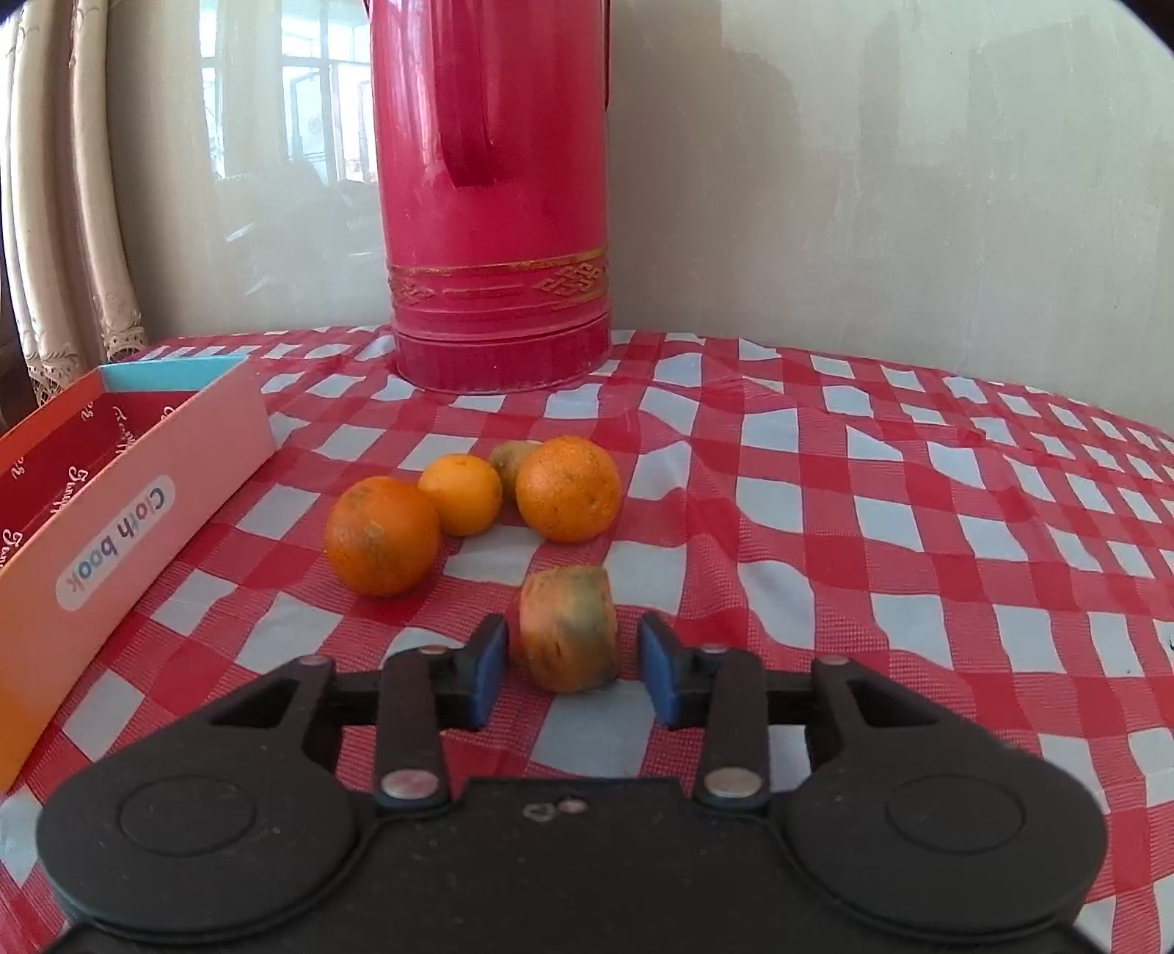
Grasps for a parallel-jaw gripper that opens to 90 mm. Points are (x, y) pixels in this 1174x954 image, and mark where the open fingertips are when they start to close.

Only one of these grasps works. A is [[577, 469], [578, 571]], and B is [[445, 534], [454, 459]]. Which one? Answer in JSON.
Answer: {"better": "A", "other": "misses"}

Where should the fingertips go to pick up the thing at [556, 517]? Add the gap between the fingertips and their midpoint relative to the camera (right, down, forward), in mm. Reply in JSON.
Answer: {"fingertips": [[522, 580], [631, 471]], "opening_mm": 77, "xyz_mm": [3, 8, 206]}

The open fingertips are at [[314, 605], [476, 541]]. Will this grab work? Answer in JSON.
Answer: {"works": true}

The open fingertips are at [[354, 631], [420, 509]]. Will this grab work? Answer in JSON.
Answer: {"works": true}

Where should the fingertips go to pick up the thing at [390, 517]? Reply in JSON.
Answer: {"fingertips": [[321, 554], [476, 553]]}

